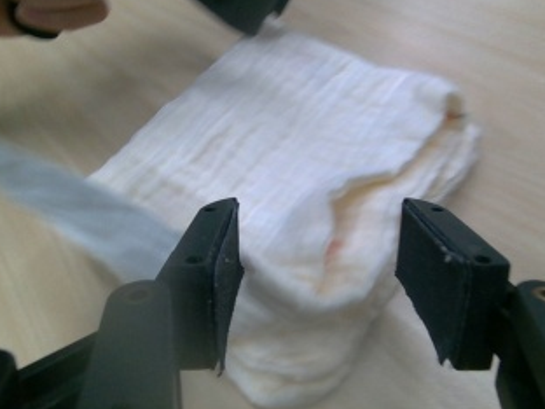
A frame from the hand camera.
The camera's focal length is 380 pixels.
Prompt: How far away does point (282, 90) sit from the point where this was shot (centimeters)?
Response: Looks like 17.7 cm.

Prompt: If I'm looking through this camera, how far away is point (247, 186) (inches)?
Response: 6.2 in from the camera.

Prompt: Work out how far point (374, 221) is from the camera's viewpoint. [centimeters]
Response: Around 12.5 cm.

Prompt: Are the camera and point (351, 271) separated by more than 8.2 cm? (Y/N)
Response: Y.

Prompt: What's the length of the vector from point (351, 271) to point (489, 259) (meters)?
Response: They're about 0.055 m apart.

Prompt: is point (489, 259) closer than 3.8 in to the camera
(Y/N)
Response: Y.

